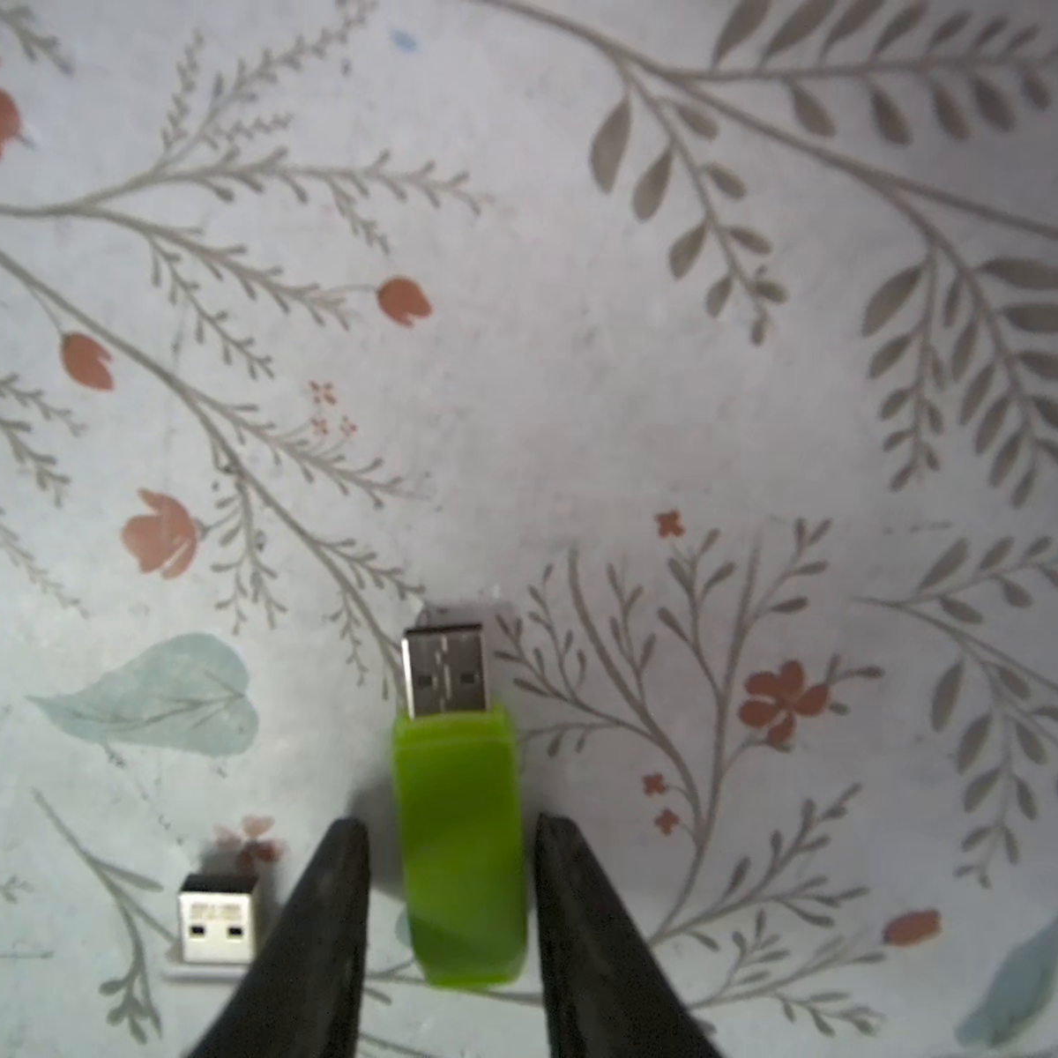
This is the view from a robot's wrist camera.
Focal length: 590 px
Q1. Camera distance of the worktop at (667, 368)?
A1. 8.2 centimeters

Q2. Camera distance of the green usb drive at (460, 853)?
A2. 8.8 centimeters

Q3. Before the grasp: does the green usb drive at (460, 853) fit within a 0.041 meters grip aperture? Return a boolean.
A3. True

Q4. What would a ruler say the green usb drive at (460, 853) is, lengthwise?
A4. 5.5 centimeters

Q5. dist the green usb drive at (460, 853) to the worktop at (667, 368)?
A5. 7.2 centimeters

